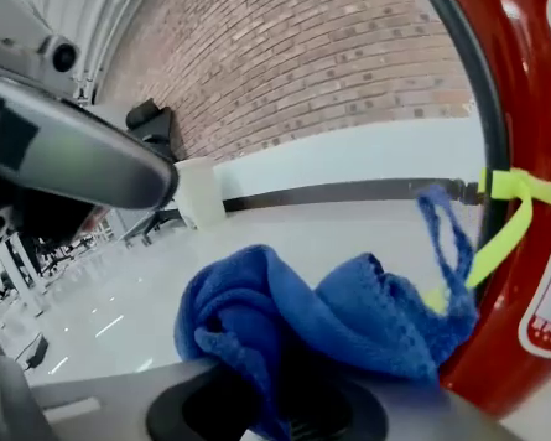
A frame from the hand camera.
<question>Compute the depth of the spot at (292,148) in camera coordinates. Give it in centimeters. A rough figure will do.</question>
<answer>Roughly 100 cm.</answer>
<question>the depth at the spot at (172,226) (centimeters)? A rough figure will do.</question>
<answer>Somewhere near 148 cm.</answer>
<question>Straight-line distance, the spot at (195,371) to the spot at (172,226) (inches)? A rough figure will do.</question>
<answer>That's roughly 65 in.</answer>
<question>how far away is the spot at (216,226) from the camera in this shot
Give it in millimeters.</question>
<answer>About 1060 mm from the camera.</answer>
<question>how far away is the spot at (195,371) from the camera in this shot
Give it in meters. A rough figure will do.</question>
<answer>0.06 m, roughly.</answer>
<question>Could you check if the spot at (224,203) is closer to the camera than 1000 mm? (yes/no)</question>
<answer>no</answer>
